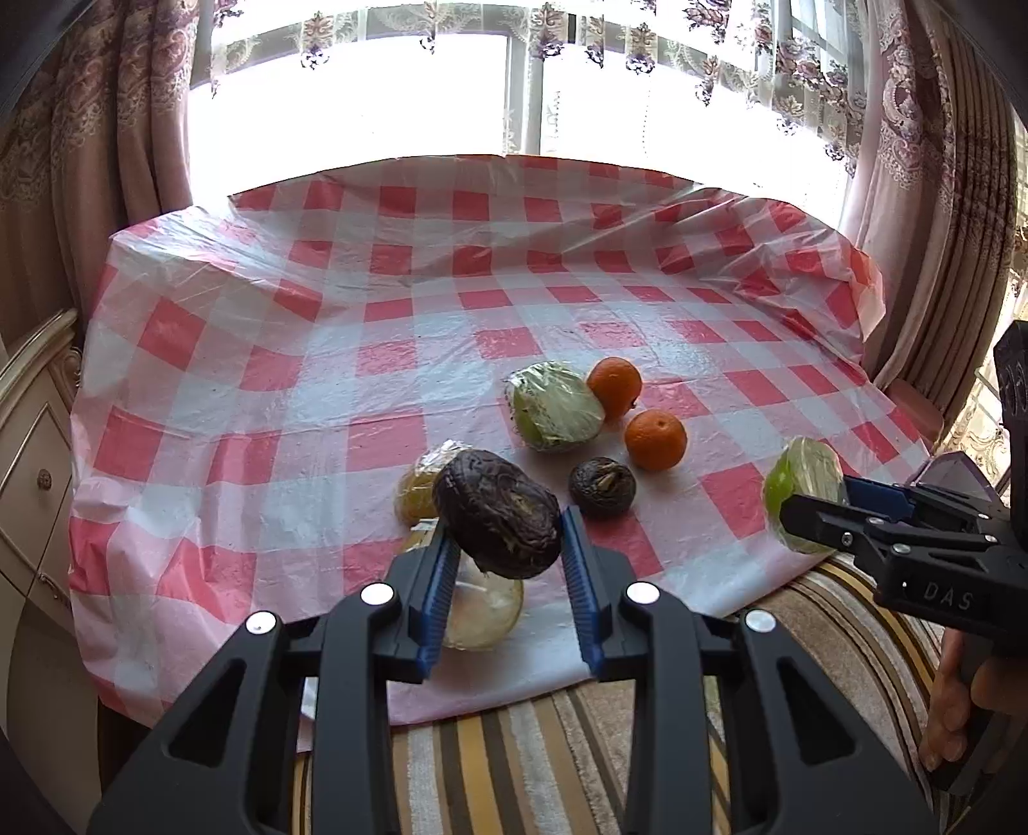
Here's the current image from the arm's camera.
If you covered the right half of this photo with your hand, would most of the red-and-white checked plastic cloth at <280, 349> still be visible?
yes

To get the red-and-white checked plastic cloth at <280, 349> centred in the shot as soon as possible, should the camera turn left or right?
left

